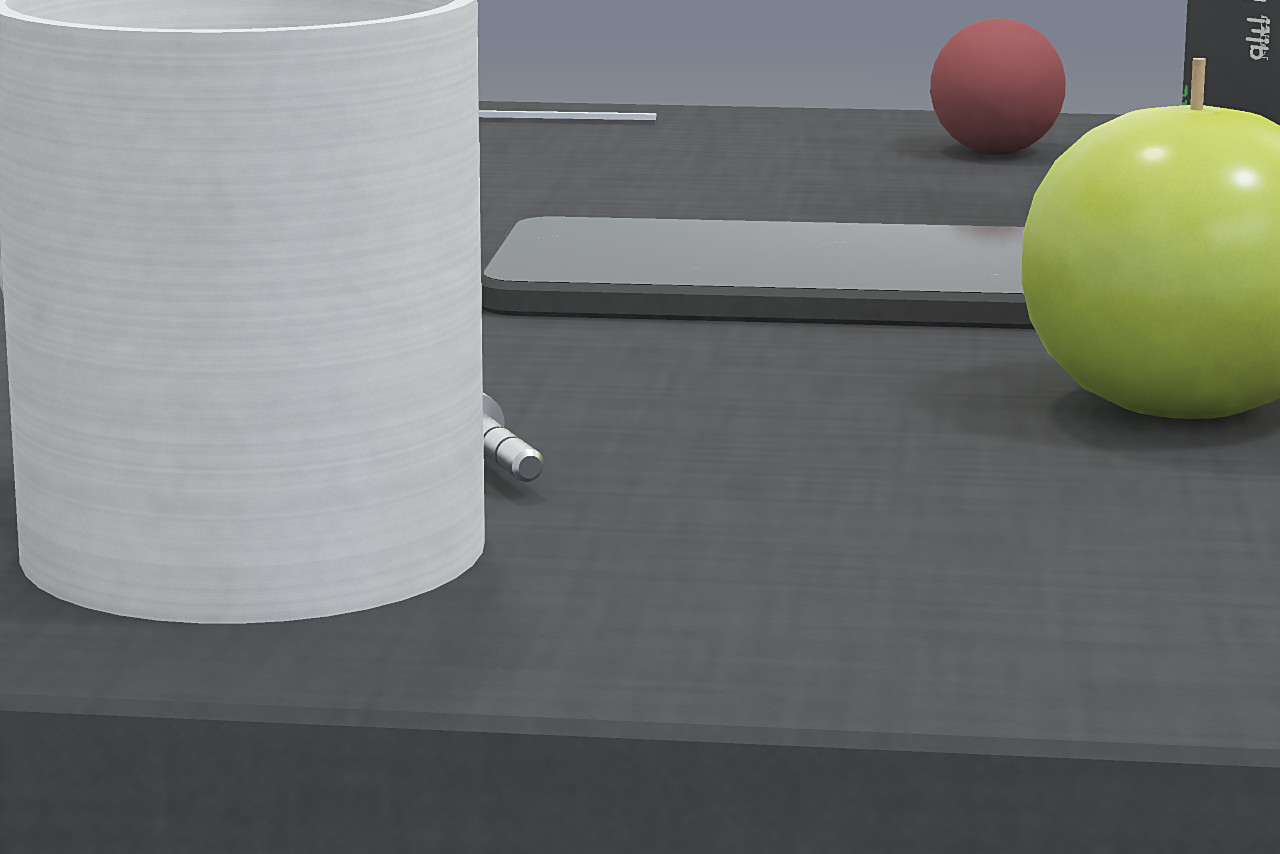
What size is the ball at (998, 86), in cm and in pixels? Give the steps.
Actual size: about 3.9 cm
Endpoints: (998, 18), (998, 153)
Size in the image = 153 - 18 = 135 px
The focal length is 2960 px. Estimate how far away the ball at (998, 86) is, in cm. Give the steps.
Distance from the camera = focal length * actual size / size in the image = 2960 * 3.9 / 135 = 85.5 cm
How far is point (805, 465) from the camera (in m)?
0.571
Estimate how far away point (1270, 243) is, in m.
0.569
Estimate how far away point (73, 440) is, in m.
0.485
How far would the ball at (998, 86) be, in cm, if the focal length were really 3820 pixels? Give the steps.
Distance from the camera = focal length * actual size / size in the image = 3820 * 3.9 / 135 = 110.4 cm
